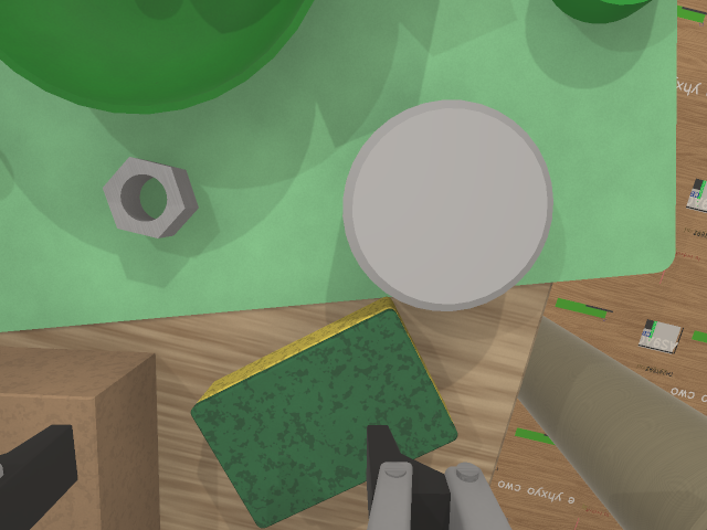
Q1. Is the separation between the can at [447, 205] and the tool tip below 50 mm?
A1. No.

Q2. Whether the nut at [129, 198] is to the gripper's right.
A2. No.

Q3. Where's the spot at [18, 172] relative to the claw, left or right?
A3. Left.

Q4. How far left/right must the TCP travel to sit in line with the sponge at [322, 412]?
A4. 2.2 cm right.

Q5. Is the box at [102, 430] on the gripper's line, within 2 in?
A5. No.

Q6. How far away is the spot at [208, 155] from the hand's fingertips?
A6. 14.0 cm.

